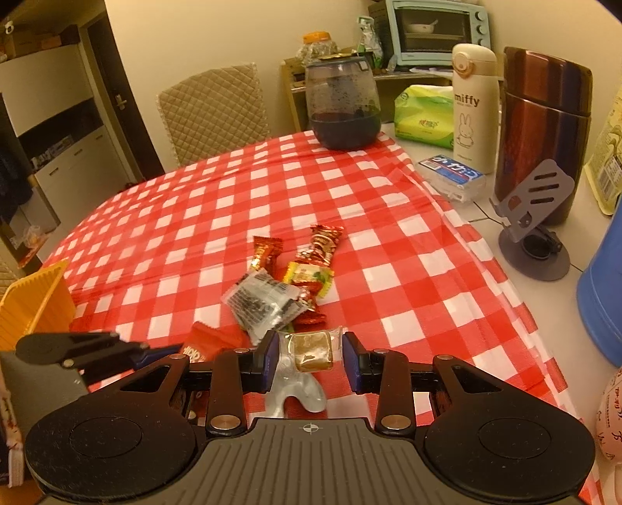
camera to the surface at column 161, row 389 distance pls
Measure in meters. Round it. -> about 0.07 meters
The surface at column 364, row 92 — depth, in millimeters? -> about 401 millimeters
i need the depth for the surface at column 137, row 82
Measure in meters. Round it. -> about 1.02 meters
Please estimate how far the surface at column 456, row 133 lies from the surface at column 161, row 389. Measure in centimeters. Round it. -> about 44 centimeters
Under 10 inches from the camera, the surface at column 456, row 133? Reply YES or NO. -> NO
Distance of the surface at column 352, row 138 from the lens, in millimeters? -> about 448 millimeters
